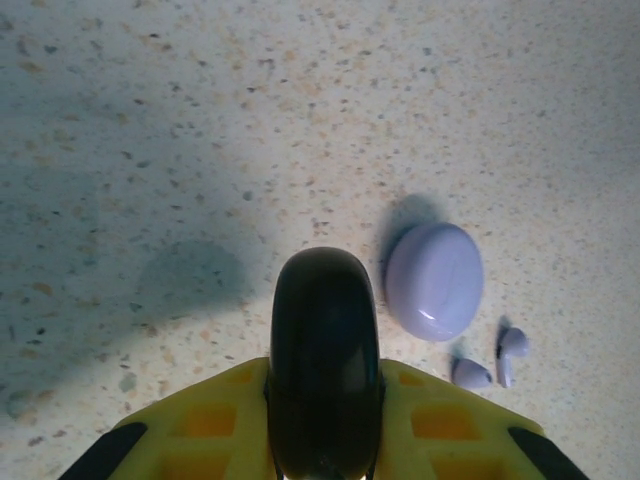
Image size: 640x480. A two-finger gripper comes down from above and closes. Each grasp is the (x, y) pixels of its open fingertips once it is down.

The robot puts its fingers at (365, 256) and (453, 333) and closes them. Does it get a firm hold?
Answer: Yes

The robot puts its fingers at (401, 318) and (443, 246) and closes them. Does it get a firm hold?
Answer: No

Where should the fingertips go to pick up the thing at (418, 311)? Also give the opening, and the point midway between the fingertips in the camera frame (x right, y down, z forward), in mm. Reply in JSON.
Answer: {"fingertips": [[412, 364], [432, 198]], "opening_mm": 71, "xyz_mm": [44, 17, 166]}

